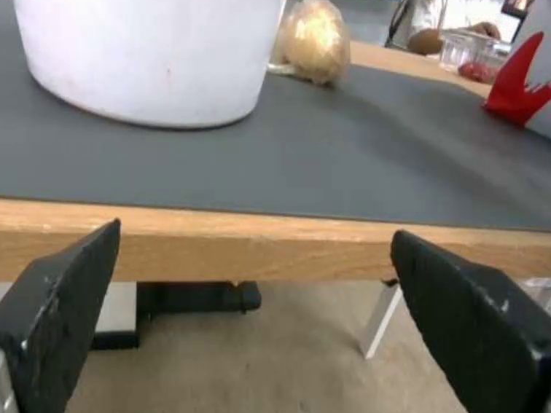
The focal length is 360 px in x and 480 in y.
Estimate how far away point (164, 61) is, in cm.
20.5
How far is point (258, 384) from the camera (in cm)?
108.1
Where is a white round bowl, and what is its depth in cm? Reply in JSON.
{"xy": [160, 52], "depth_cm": 20.2}
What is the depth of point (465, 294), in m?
0.091
